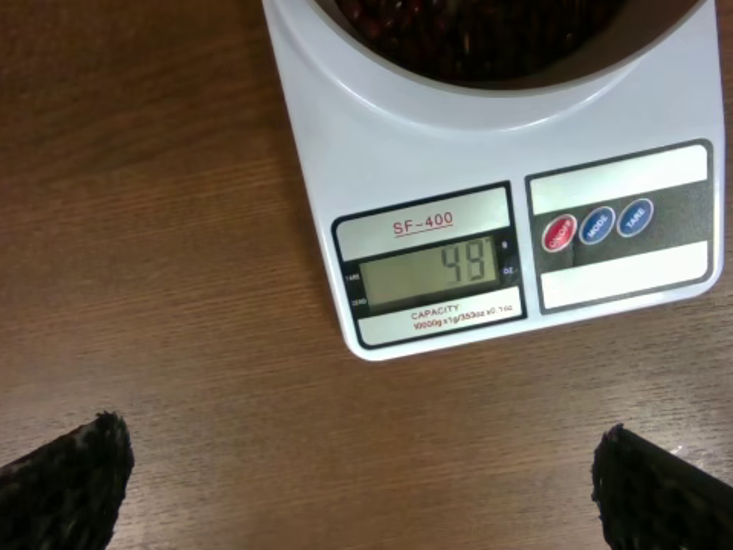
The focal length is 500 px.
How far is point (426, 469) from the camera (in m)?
0.23
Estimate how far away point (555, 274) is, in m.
0.19
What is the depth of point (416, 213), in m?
0.19
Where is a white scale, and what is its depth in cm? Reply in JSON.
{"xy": [518, 207], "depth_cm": 18.6}
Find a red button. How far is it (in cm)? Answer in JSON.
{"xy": [562, 228], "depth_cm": 18.8}
